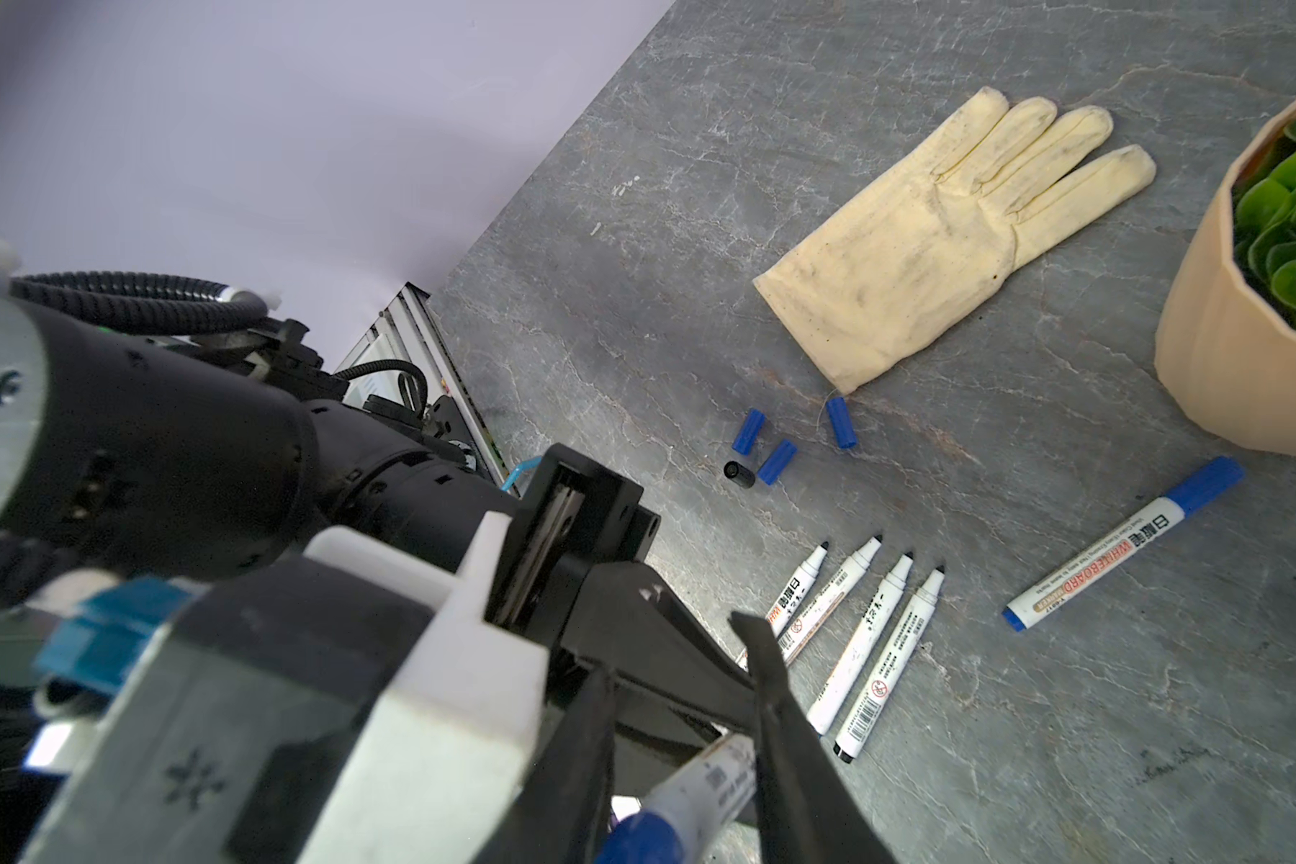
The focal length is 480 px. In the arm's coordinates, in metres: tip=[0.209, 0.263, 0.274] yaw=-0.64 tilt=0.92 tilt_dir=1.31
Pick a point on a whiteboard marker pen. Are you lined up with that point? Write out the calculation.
Whiteboard marker pen: at (711, 786)
Going straight down, the gripper lands at: (676, 692)
Gap right in the picture ≈ 0.006 m
Gap up in the picture ≈ -0.014 m
Picture right, in the arm's axes = (cos(yaw), sin(yaw)) = (cos(-0.64), sin(-0.64)) = (0.802, -0.597)
Picture up, in the arm's axes = (-sin(yaw), cos(yaw)) = (0.597, 0.802)
Move = gap right · picture right + gap up · picture up = 0.006 · (0.802, -0.597) + (-0.014) · (0.597, 0.802) = (-0.004, -0.015) m
Target = tip + move = (0.209, 0.263) + (-0.004, -0.015) = (0.205, 0.248) m
Length of the move = √((-0.004)² + (-0.015)²) = 0.016 m
Lined up (within 0.02 m)? 0.016 < 0.02, so yes
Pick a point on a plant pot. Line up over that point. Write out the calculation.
Plant pot: at (1254, 358)
Going straight down, the gripper lands at: (676, 692)
Gap right in the picture ≈ 0.181 m
Gap up in the picture ≈ 0.102 m
Picture right, in the arm's axes = (cos(yaw), sin(yaw)) = (cos(-0.64), sin(-0.64)) = (0.802, -0.597)
Picture up, in the arm's axes = (-sin(yaw), cos(yaw)) = (0.597, 0.802)
Move = gap right · picture right + gap up · picture up = 0.181 · (0.802, -0.597) + 0.102 · (0.597, 0.802) = (0.206, -0.026) m
Target = tip + move = (0.209, 0.263) + (0.206, -0.026) = (0.415, 0.237) m
Length of the move = √(0.206² + (-0.026)²) = 0.208 m
Lined up already (within 0.02 m)? 0.208 ≥ 0.02, so no
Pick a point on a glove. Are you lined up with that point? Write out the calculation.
Glove: at (916, 261)
Going straight down, the gripper lands at: (676, 692)
Gap right in the picture ≈ 0.077 m
Gap up in the picture ≈ 0.242 m
Picture right, in the arm's axes = (cos(yaw), sin(yaw)) = (cos(-0.64), sin(-0.64)) = (0.802, -0.597)
Picture up, in the arm's axes = (-sin(yaw), cos(yaw)) = (0.597, 0.802)
Move = gap right · picture right + gap up · picture up = 0.077 · (0.802, -0.597) + 0.242 · (0.597, 0.802) = (0.206, 0.148) m
Target = tip + move = (0.209, 0.263) + (0.206, 0.148) = (0.415, 0.411) m
Length of the move = √(0.206² + 0.148²) = 0.254 m
Lined up (within 0.02 m)? 0.254 ≥ 0.02, so no
